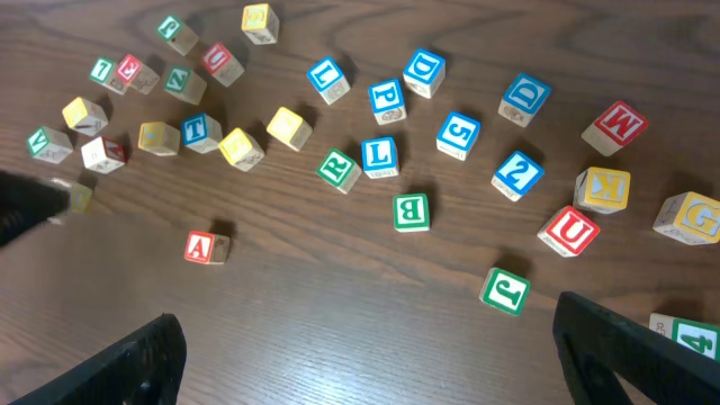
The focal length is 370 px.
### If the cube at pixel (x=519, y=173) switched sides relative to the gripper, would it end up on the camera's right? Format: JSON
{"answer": "no"}

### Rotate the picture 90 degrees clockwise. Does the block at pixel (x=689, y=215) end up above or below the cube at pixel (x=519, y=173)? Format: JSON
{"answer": "below"}

